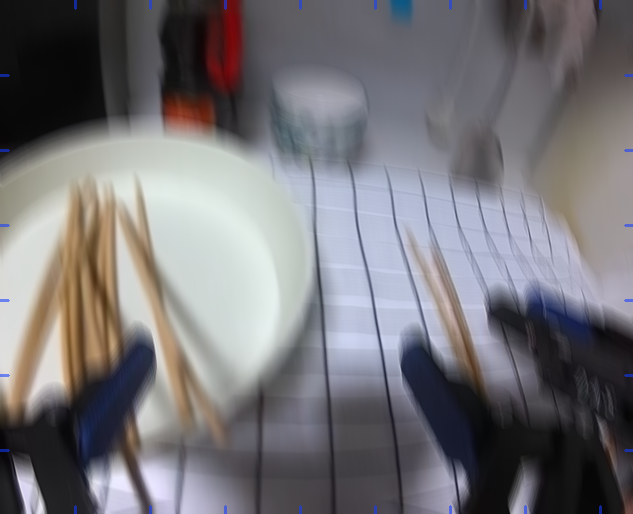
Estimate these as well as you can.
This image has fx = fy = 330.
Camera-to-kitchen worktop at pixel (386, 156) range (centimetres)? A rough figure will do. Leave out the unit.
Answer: 49
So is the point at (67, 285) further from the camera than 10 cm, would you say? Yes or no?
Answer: yes
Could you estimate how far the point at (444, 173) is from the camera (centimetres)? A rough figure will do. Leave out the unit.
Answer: 50
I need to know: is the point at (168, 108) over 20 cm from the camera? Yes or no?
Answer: yes
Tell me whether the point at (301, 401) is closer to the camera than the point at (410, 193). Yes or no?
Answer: yes
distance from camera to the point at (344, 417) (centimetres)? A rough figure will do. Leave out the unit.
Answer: 21
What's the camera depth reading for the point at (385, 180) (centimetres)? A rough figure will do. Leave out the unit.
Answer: 39
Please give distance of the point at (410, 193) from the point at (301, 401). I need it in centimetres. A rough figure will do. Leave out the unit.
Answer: 28
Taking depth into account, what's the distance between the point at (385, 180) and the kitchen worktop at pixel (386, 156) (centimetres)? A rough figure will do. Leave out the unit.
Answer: 12
